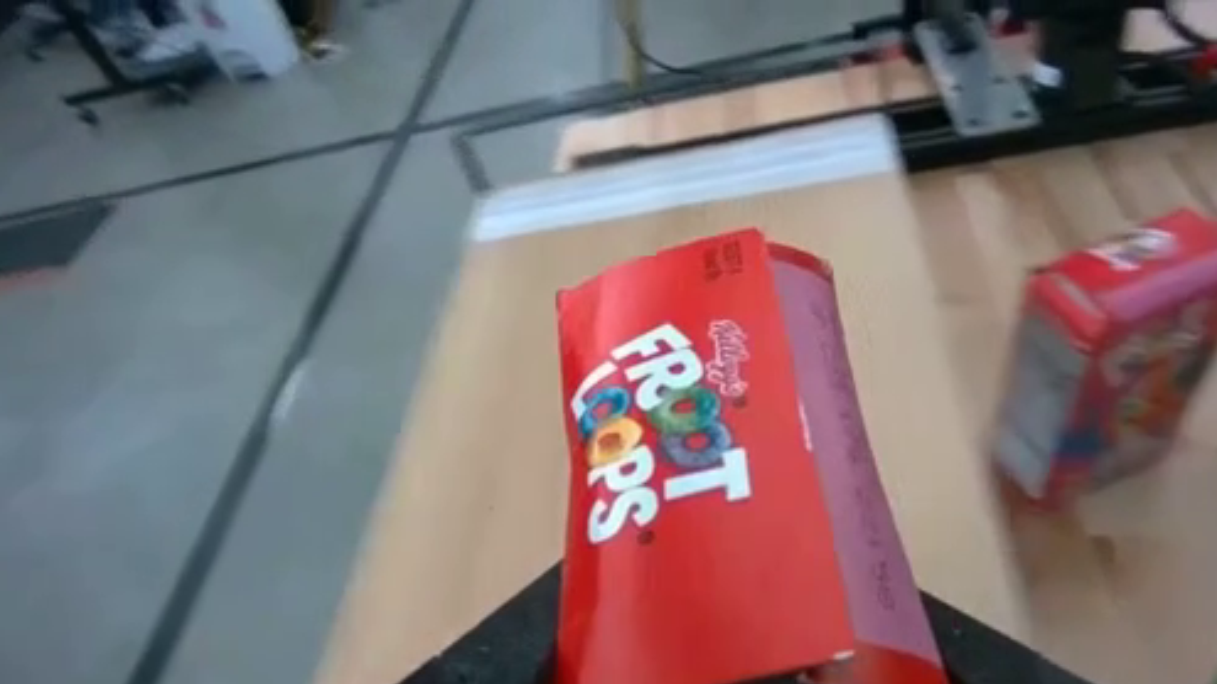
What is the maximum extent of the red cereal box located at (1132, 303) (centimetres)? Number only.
13.3

